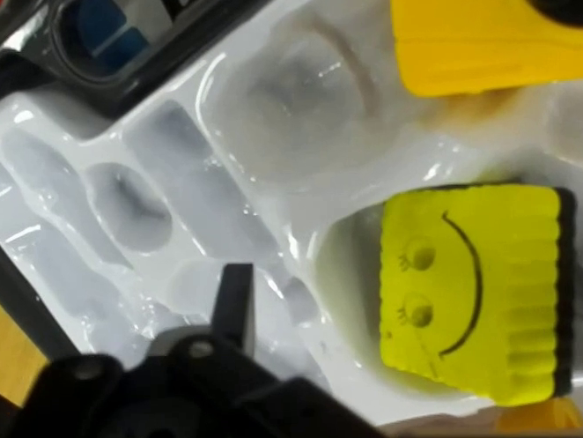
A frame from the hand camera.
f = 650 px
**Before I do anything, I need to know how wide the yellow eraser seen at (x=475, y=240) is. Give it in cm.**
Close to 5 centimetres.

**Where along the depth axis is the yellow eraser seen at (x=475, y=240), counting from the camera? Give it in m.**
Roughly 0.14 metres.

